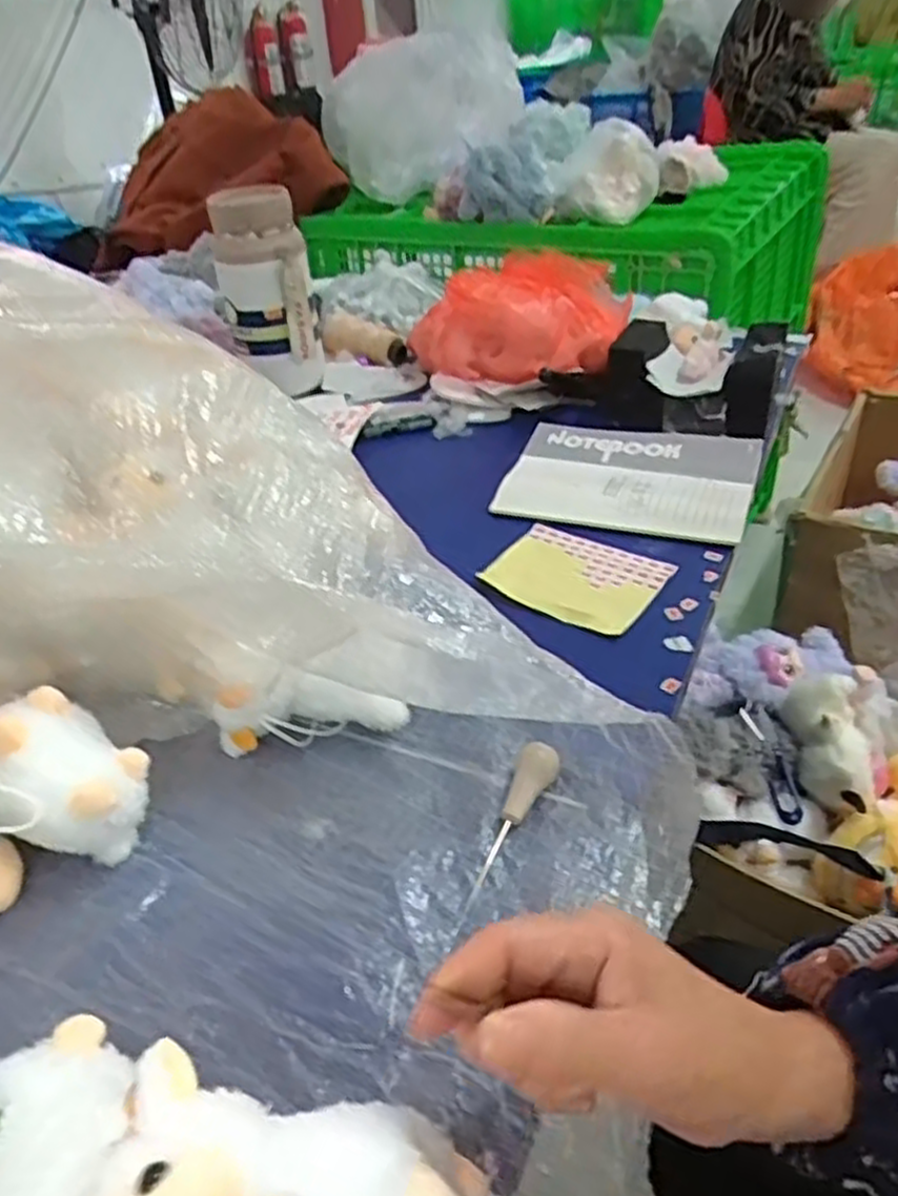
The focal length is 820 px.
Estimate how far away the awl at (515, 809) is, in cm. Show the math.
Opposite edges: (530, 742), (463, 924)
Actual size ≈ 9.7 cm
Size in pixels = √((530 − 463)² + (924 − 742)²) = 194 px
Distance from the camera = focal length × actual size / size in pixels = 820 × 9.7 / 194 = 41.0 cm
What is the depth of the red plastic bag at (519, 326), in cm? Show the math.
Opposite edges: (420, 319), (629, 319)
Actual size ≈ 22.4 cm
Size in pixels = 629 − 420 = 209 px
Distance from the camera = focal length × actual size / size in pixels = 820 × 22.4 / 209 = 87.9 cm
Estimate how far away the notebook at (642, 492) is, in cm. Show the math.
Opposite edges: (512, 466), (753, 496)
Actual size ≈ 20.8 cm
Size in pixels = √((753 − 512)² + (496 − 466)²) = 243 px
Distance from the camera = focal length × actual size / size in pixels = 820 × 20.8 / 243 = 70.2 cm
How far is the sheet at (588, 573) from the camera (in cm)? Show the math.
Opposite edges: (477, 577), (675, 567)
Actual size ≈ 14.5 cm
Size in pixels = √((675 − 477)² + (577 − 567)²) = 198 px
Distance from the camera = focal length × actual size / size in pixels = 820 × 14.5 / 198 = 60.1 cm
